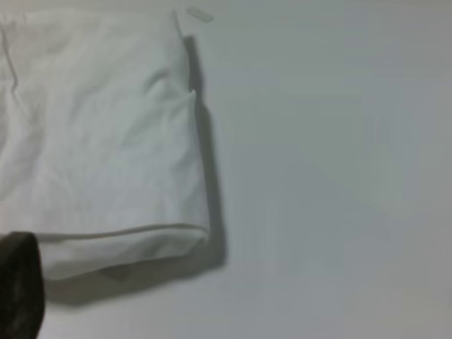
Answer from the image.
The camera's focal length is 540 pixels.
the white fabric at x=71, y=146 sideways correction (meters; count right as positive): -0.124
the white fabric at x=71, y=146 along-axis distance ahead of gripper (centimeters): 28.1
